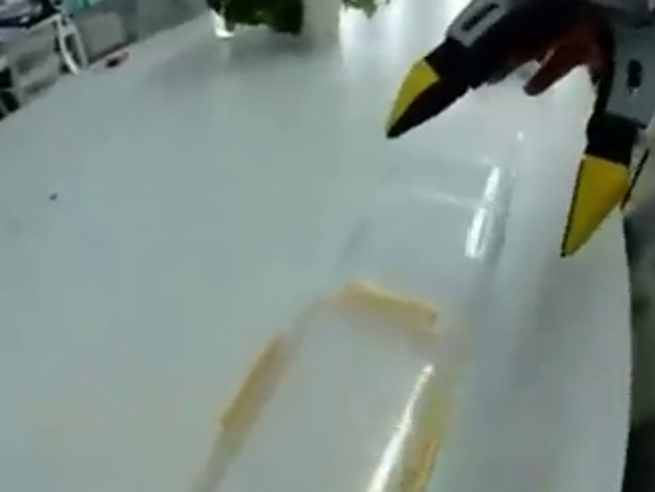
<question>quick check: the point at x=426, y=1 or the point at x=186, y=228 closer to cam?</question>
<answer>the point at x=186, y=228</answer>
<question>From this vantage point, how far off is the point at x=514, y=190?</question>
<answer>approximately 38.4 centimeters</answer>
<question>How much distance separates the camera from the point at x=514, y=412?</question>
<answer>approximately 21.9 centimeters</answer>
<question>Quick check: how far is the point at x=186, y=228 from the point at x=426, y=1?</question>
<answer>approximately 131.1 centimeters</answer>
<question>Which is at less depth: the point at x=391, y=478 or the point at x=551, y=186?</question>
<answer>the point at x=391, y=478</answer>
